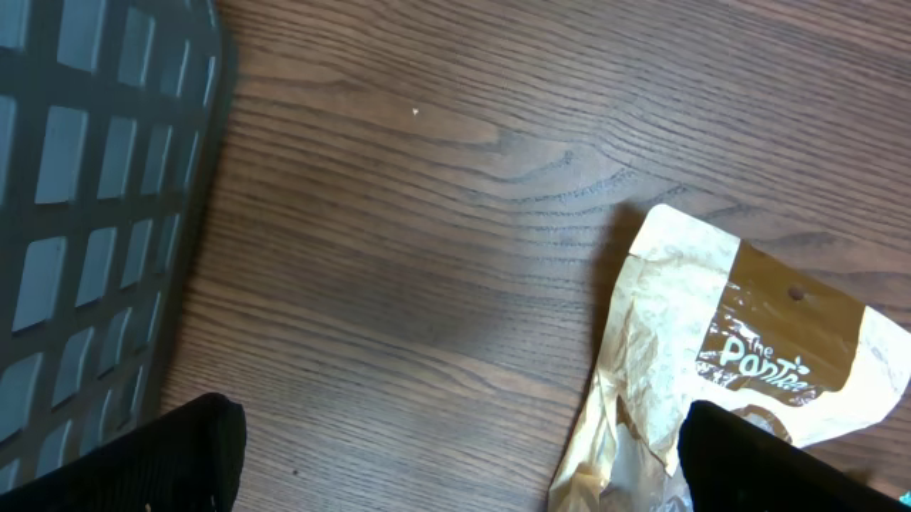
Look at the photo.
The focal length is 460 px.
<question>Should the arm shift up or down, in the image from its camera, to be aimed at the grey basket at (118, 66)?</question>
<answer>up</answer>
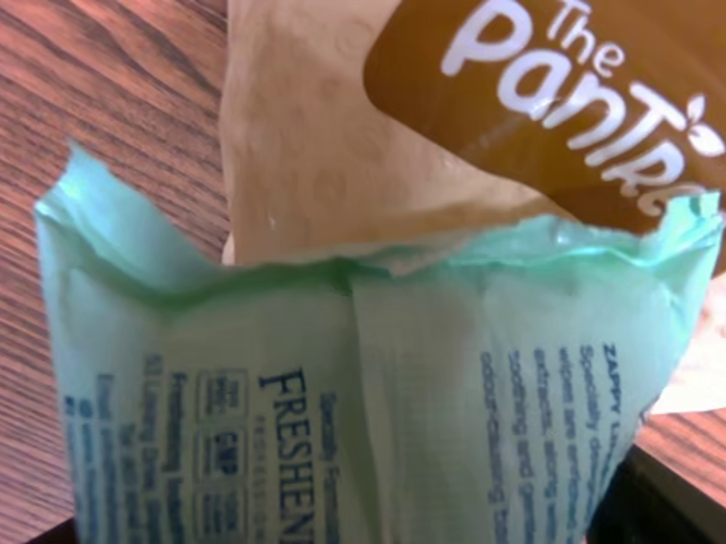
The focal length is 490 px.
<question>Should the arm shift up or down, in the image from its camera, to be aimed at the pale green packet at (344, 398)?</question>
<answer>up</answer>
